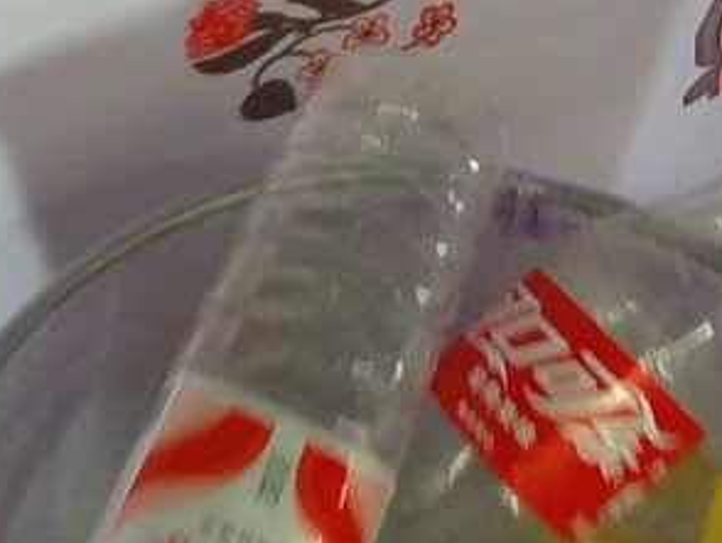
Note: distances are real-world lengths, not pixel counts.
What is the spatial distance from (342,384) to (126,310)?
0.303 feet

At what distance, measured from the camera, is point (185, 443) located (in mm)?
224

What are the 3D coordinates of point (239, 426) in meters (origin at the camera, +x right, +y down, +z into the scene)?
(-0.028, 0.035, 0.225)

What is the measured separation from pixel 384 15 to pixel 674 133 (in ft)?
0.75

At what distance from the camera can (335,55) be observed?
0.38m

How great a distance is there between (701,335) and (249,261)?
119mm

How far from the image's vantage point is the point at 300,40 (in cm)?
36.7

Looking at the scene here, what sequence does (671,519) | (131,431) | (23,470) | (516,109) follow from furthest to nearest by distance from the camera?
(516,109), (131,431), (671,519), (23,470)

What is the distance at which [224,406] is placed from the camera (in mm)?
228

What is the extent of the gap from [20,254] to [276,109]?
0.12 m

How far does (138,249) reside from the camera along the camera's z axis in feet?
0.96

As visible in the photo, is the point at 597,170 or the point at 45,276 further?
the point at 597,170

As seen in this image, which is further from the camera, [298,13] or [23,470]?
[298,13]

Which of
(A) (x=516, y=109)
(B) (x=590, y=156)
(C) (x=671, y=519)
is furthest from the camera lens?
(B) (x=590, y=156)

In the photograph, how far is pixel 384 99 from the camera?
268 mm

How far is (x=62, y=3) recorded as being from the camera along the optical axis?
30.3cm

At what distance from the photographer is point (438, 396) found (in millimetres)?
276

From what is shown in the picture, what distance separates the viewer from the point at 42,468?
10.69 inches

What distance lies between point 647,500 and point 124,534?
0.463ft

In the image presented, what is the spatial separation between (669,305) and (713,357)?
17 millimetres

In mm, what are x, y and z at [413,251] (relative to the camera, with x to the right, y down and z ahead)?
(13, -5, 253)

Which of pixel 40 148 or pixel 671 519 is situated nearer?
pixel 671 519

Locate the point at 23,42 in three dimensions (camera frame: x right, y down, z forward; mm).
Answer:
(-112, -76, 305)
